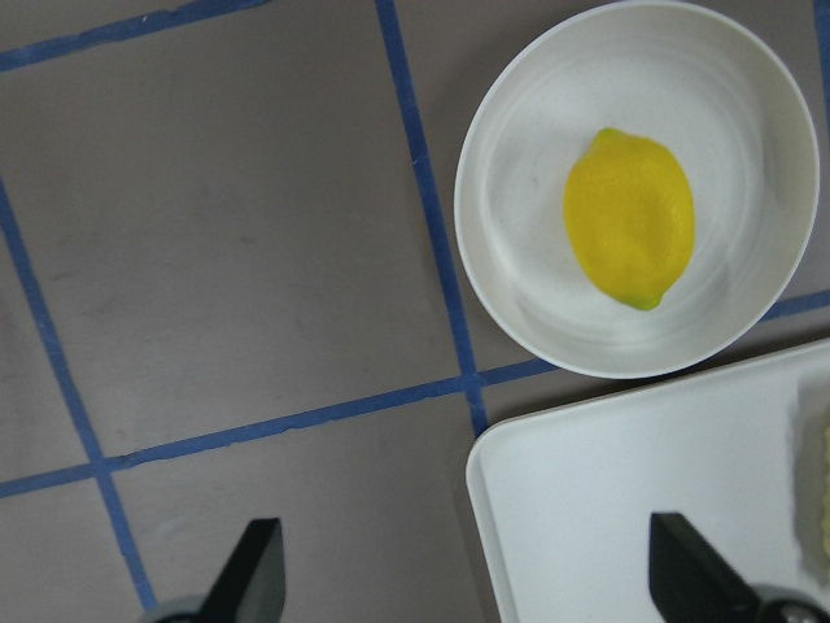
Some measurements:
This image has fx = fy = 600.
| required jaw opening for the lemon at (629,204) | 6.9 cm |
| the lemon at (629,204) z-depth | 29.0 cm |
